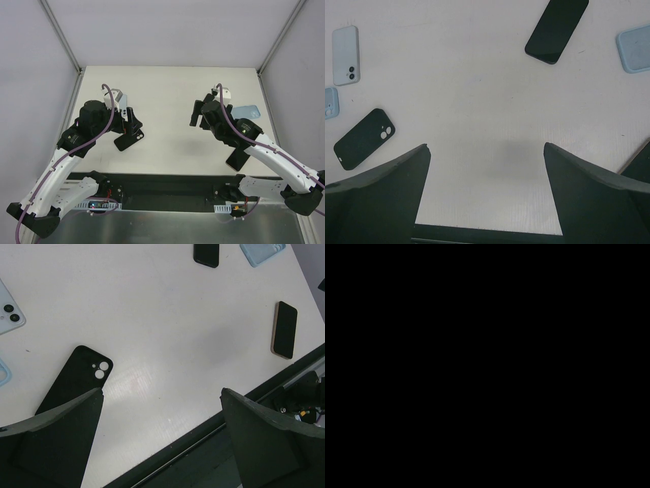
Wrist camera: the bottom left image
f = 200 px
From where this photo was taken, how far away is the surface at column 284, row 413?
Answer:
Around 52.6 centimeters.
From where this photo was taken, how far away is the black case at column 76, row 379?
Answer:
Around 35.4 centimeters.
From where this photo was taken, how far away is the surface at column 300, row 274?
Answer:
Around 63.7 centimeters.
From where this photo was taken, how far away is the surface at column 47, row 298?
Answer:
Around 35.8 centimeters.
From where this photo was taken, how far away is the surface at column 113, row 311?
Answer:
Around 39.9 centimeters.
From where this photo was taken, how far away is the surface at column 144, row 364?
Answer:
Around 40.7 centimeters.
